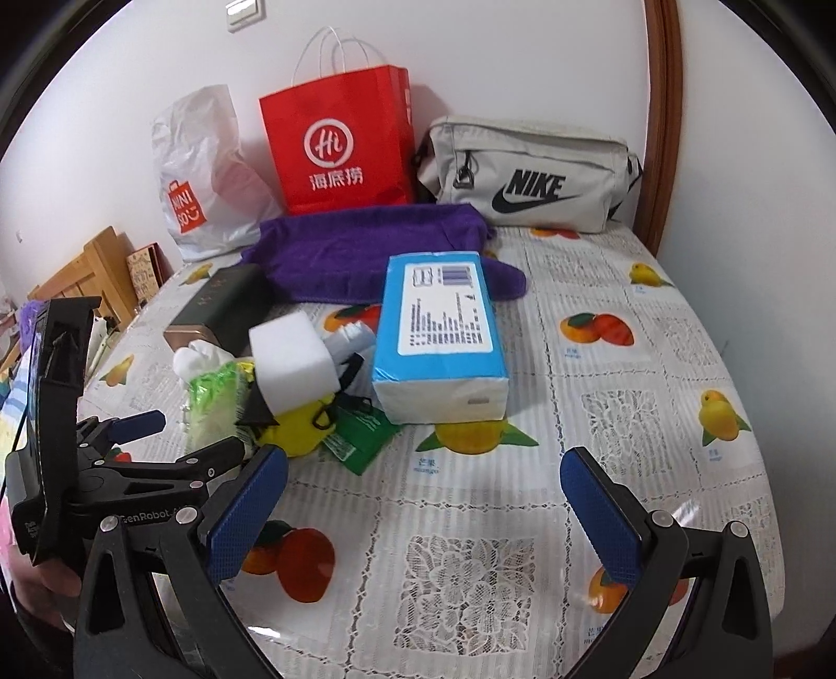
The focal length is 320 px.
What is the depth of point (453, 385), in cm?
20.4
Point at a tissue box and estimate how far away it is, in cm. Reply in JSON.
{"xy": [439, 364], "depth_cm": 20.6}
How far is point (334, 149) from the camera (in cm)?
42.2
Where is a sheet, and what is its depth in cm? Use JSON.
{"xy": [465, 569], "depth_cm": 16.0}
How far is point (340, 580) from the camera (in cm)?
15.8
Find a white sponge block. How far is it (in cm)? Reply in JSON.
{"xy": [294, 364], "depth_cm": 19.0}
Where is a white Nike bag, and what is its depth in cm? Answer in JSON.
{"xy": [521, 173], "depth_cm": 41.1}
